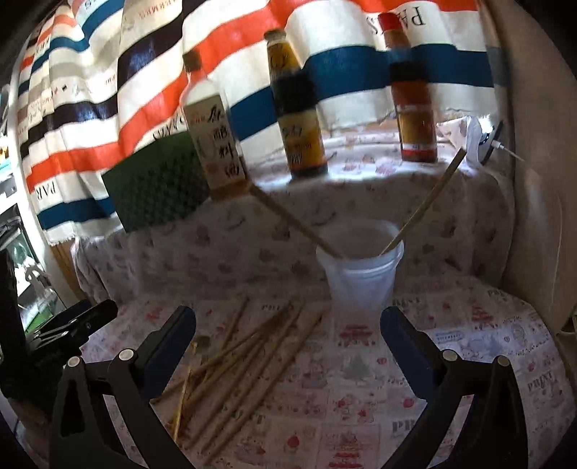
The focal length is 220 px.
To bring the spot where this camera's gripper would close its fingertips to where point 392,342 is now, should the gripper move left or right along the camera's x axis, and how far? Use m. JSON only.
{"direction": "right", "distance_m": 0.048}

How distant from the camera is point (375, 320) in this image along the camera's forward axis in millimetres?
246

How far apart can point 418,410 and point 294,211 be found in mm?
286

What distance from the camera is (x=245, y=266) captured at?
0.369 metres

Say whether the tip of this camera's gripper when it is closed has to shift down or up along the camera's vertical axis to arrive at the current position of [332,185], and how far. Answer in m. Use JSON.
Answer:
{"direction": "up", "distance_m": 0.114}

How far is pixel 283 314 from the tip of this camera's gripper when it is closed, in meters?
0.181

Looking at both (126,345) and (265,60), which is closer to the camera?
(265,60)

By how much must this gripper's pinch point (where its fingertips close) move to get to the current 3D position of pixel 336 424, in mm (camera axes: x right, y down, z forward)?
(43, 130, 21)

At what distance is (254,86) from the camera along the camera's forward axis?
0.276 metres

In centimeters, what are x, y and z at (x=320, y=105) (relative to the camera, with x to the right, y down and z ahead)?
(4.2, -18.4, 25.3)

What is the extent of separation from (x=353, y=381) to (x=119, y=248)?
0.533 m

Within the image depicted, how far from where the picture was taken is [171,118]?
13.65 inches

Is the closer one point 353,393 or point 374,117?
point 353,393

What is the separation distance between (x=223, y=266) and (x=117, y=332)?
0.881 feet

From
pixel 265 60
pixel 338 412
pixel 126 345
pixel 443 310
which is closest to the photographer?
pixel 338 412

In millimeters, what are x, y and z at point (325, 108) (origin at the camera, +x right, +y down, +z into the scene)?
(47, -174, 244)

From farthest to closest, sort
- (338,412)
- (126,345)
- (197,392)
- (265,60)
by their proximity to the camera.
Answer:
1. (126,345)
2. (265,60)
3. (197,392)
4. (338,412)

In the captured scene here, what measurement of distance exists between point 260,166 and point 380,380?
0.384 meters

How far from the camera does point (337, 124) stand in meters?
0.246

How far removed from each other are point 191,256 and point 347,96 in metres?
0.353

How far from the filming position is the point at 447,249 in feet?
0.970

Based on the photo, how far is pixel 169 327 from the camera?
0.273 feet

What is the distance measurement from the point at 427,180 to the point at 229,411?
0.374 meters

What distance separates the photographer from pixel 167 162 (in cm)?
27.0

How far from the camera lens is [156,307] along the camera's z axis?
1.200 feet

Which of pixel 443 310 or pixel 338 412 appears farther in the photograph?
pixel 443 310

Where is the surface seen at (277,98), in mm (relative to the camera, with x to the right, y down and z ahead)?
(-15, -206, 266)
